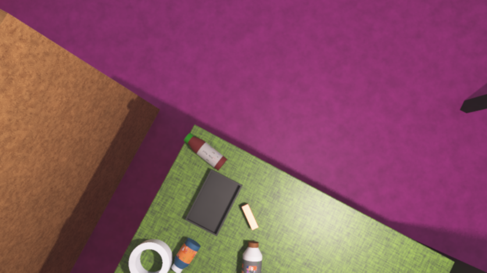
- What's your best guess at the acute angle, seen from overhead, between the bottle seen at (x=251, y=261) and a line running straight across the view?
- 86°
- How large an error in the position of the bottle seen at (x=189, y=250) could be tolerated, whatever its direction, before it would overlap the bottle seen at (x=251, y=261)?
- 0.122 metres
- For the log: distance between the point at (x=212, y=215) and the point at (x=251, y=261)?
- 0.170 metres
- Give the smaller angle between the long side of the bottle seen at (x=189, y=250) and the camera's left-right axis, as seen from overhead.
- 57°
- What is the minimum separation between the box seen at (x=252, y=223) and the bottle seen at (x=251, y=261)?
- 0.032 metres
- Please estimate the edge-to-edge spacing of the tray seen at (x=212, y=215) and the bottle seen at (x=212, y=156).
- 0.005 metres
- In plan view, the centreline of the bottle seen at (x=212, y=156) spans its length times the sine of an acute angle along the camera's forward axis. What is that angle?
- 38°
